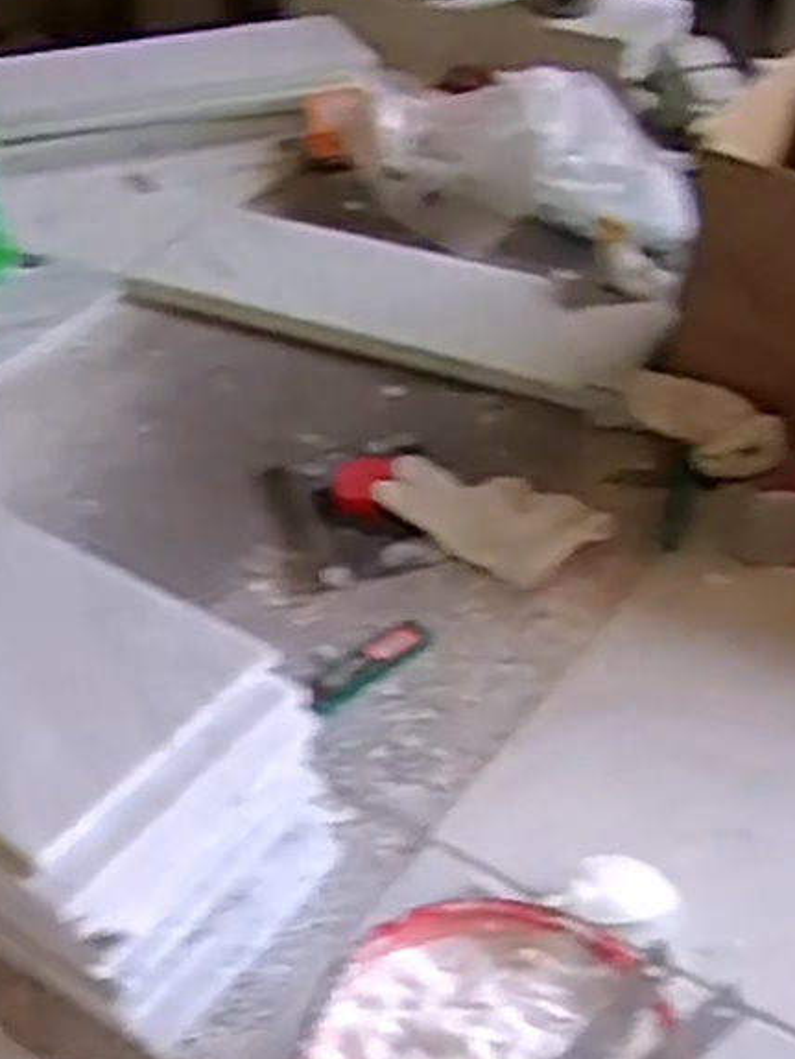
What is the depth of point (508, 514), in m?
0.967
